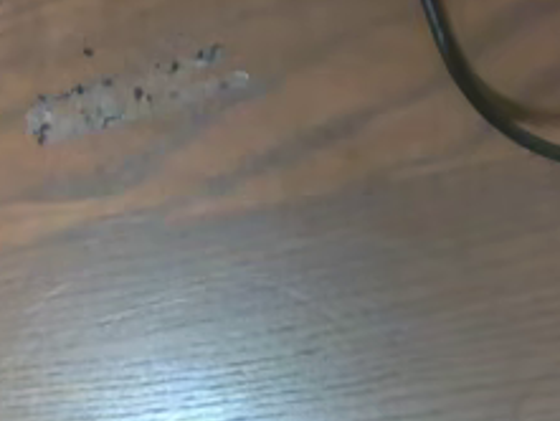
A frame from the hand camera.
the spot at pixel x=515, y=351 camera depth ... 287 mm
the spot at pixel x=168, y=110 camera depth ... 288 mm
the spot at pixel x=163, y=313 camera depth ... 297 mm
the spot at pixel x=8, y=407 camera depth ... 308 mm
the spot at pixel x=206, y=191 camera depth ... 290 mm
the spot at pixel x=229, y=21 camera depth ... 282 mm
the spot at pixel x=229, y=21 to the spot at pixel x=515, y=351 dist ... 141 mm
